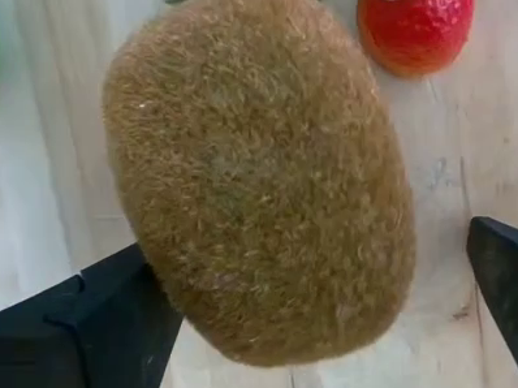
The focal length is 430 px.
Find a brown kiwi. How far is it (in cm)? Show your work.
Location: (260, 172)
Opposite edges: (133, 229), (391, 127)
Size in pixels = sqrt((391 - 133)^2 + (229 - 127)^2) = 277 px
Physical size: about 4.7 cm
Distance from the camera = focal length * physical size / size in pixels = 430 * 4.7 / 277 = 7.3 cm
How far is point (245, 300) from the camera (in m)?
0.071
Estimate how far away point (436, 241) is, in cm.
11.1
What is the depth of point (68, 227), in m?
0.125
